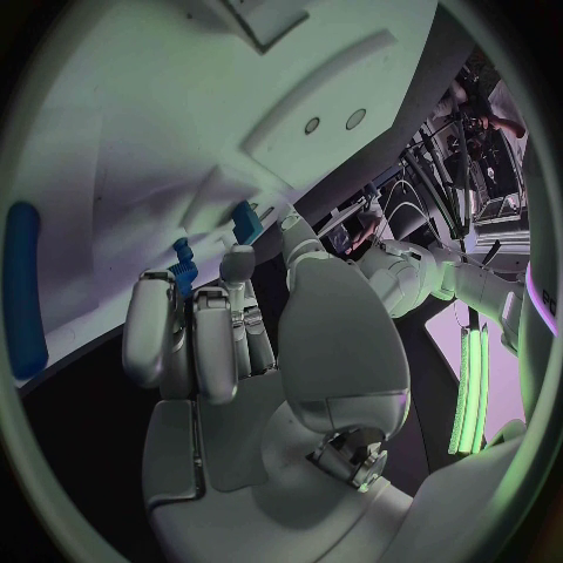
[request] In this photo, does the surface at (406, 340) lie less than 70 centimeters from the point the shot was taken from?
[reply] no
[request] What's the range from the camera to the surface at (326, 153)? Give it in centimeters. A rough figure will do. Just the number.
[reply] 13
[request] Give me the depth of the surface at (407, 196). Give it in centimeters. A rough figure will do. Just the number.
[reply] 97
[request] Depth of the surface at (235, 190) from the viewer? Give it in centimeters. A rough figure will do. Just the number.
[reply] 11
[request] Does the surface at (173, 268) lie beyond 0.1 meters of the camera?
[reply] yes
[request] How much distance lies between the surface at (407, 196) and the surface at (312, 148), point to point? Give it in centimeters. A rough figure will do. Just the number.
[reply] 142
